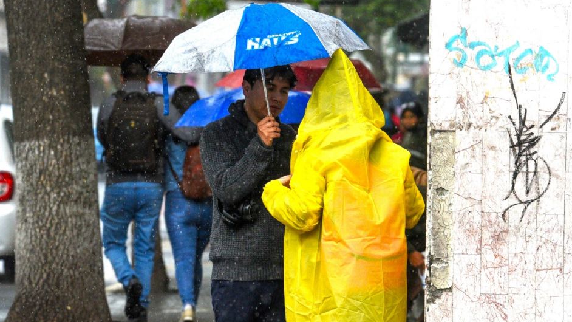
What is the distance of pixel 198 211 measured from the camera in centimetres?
1581

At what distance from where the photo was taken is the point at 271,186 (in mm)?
8359

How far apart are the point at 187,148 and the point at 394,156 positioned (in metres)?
7.69

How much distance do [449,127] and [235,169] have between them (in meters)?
1.22

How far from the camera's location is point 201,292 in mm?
19470

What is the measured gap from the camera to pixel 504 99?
799 cm

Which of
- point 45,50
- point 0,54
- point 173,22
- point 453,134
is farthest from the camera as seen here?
point 0,54

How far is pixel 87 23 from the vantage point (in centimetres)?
1877

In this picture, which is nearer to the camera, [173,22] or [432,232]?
[432,232]

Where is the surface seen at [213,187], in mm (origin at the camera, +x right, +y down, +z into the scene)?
(-332, 121, 9047)

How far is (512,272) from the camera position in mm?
8093

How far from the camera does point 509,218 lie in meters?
8.06

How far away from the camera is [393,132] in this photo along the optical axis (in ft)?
53.9

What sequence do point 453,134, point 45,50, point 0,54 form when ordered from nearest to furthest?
point 453,134 → point 45,50 → point 0,54

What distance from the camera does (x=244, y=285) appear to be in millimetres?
9008

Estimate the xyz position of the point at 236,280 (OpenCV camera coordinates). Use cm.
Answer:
(-23, 54, 902)

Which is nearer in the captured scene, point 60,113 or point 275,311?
point 275,311

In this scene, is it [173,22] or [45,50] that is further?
[173,22]

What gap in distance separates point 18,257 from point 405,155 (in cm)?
621

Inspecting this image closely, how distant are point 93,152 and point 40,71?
0.86m

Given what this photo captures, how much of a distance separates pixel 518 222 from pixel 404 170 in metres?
0.56

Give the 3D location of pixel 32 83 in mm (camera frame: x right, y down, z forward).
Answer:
(-1743, -532, 13602)

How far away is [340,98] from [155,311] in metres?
9.15
